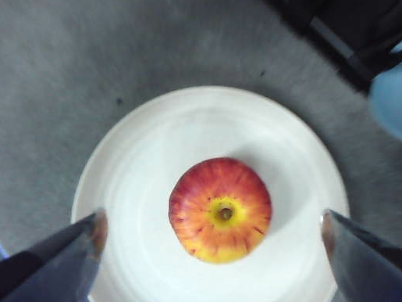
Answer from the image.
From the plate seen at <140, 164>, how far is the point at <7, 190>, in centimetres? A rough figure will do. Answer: 12 cm.
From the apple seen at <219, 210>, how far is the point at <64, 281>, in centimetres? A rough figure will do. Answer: 12 cm.
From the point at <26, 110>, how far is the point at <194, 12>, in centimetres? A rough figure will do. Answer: 16 cm.
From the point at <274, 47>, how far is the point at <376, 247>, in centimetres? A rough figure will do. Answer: 22 cm.
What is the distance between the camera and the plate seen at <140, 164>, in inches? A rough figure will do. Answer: 11 in.
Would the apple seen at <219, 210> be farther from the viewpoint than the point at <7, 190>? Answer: No.
